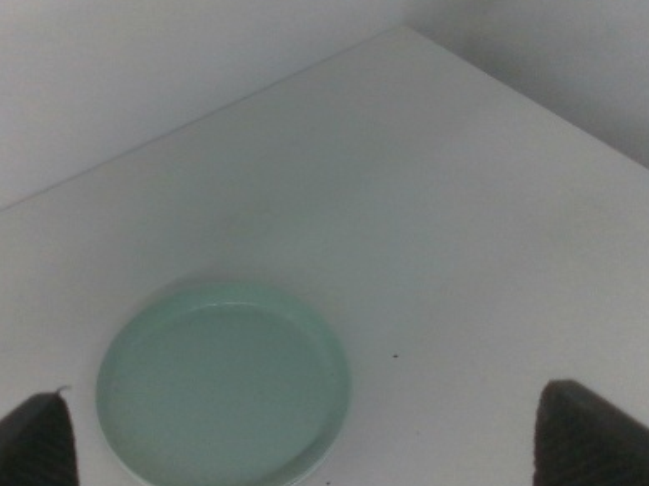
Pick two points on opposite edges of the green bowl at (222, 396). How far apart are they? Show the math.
Real span ~ 18.9 cm
Edge pixels: (97, 393), (349, 393)
Span in the image = 349 - 97 = 252 px
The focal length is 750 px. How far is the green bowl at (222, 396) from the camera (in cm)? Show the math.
Depth = focal length * real span / span in the image = 750 * 18.9 / 252 = 56.2 cm
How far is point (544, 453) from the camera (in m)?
0.114
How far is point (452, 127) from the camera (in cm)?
79.7
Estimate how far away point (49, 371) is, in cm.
58.8
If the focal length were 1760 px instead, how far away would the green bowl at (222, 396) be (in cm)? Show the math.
Depth = focal length * real span / span in the image = 1760 * 18.9 / 252 = 132.0 cm
